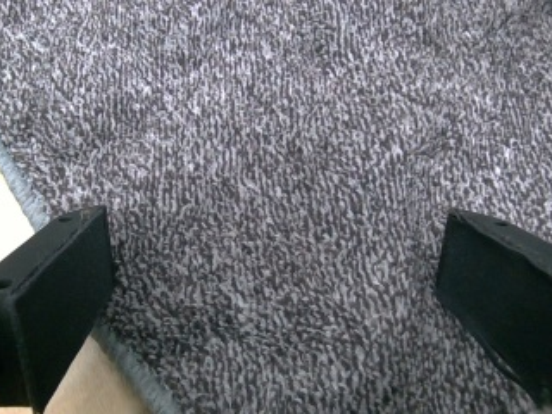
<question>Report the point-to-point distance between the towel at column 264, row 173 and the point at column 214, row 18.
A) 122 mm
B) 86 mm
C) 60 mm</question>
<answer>C</answer>
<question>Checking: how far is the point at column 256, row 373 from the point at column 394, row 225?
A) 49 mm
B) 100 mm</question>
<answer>A</answer>
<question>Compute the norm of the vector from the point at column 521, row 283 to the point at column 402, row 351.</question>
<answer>29 mm</answer>
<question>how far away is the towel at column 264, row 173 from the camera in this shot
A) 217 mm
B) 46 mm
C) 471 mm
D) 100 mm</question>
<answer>D</answer>
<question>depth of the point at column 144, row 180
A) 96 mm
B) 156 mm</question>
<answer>A</answer>
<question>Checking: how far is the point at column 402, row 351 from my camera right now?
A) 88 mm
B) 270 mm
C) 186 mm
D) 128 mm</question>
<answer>A</answer>
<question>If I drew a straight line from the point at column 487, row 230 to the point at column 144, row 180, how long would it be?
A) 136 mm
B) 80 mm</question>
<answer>B</answer>
